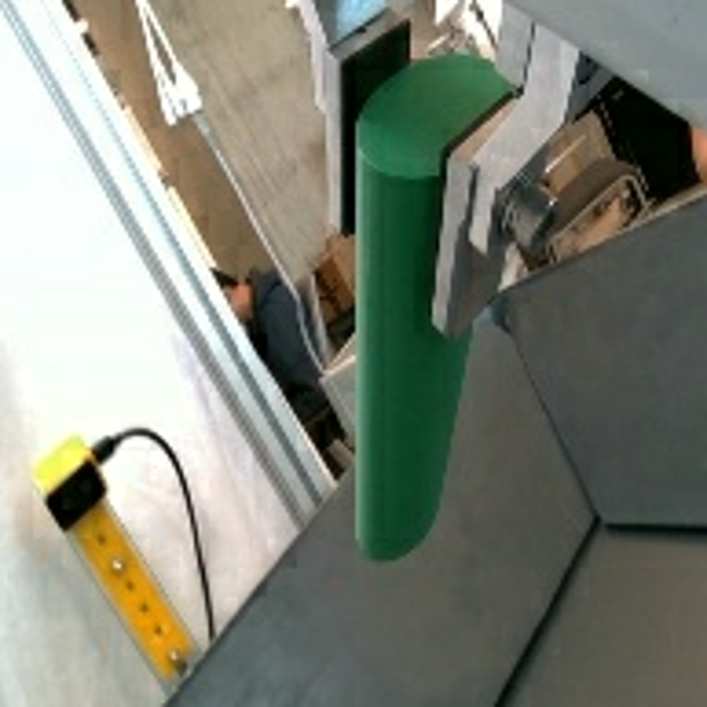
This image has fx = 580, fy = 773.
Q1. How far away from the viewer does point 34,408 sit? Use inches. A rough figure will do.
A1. About 21 in.

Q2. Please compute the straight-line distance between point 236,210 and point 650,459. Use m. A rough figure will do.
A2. About 2.85 m.

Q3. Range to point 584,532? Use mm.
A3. About 520 mm.

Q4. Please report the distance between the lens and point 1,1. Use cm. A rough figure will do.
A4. About 55 cm.

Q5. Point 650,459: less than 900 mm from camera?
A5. Yes.

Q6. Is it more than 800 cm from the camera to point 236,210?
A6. No.

